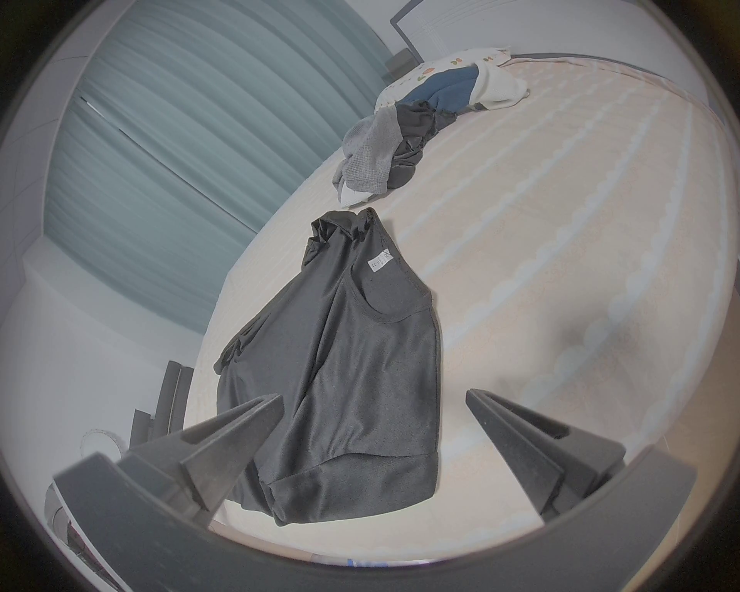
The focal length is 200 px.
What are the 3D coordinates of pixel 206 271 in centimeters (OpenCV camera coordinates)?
(-154.2, -23.7, 155.7)

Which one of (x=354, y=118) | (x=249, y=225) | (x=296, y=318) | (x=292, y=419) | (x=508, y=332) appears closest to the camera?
(x=508, y=332)

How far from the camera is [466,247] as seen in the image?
0.191 meters

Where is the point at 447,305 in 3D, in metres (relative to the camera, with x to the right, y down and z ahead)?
(0.072, 0.008, 0.177)

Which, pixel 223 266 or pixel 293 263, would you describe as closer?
pixel 293 263

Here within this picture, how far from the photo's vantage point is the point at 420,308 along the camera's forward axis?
0.181m

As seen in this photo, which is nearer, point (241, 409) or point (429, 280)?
point (241, 409)

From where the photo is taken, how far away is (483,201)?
20.2cm

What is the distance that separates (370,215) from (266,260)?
53.1 cm

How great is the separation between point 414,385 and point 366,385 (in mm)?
52

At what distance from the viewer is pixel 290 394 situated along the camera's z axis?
249 mm

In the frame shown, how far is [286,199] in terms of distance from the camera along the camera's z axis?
1.393 m

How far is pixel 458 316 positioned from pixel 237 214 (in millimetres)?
1766

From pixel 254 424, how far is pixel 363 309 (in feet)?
0.589

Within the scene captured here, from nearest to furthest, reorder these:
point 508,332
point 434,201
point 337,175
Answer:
1. point 508,332
2. point 434,201
3. point 337,175

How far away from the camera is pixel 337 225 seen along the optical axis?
32.1cm

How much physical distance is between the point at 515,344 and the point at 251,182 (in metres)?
1.716

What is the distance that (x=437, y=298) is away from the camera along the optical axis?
0.187m

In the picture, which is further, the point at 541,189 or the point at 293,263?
the point at 293,263

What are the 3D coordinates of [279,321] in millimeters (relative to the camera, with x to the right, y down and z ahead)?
(-168, 48, 355)

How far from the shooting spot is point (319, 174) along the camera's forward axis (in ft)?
2.866

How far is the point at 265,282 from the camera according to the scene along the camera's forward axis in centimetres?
54.1

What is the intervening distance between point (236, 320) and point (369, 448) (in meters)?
0.607
